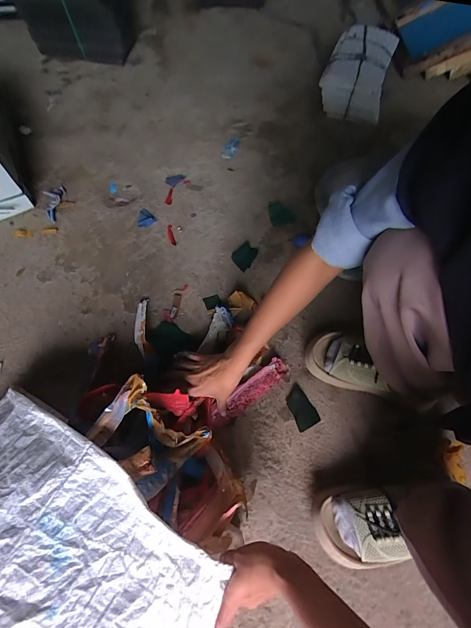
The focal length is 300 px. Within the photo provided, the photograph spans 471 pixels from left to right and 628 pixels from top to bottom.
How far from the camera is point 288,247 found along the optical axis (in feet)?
2.282

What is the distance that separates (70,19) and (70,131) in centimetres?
37.2

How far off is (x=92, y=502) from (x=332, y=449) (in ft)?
1.244

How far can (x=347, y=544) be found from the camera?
0.436 m

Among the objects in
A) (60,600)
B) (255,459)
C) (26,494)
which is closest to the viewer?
(60,600)

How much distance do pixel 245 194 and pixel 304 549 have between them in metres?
0.751

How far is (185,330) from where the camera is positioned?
61.4cm

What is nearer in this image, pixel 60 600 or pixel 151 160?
pixel 60 600

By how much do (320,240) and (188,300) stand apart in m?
0.360

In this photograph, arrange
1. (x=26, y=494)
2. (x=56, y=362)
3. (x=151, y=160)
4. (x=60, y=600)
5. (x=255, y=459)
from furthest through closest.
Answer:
1. (x=151, y=160)
2. (x=56, y=362)
3. (x=255, y=459)
4. (x=26, y=494)
5. (x=60, y=600)

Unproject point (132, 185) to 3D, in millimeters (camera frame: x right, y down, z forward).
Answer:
(-266, -332, 772)

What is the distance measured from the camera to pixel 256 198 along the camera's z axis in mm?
778

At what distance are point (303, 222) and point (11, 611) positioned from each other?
79.2 centimetres

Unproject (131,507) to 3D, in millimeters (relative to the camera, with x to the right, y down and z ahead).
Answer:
(-131, 244, 377)

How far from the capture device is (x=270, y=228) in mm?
740

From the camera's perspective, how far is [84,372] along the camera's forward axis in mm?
550

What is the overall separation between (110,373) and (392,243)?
48.3 centimetres

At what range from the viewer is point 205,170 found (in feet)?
2.576

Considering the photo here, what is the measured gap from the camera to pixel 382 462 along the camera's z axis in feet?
1.686

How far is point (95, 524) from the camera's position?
362 millimetres

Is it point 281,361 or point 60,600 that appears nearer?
point 60,600

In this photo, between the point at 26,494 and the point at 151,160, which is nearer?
the point at 26,494

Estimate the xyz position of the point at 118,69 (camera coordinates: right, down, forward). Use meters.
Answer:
(-0.379, -0.794, 0.974)
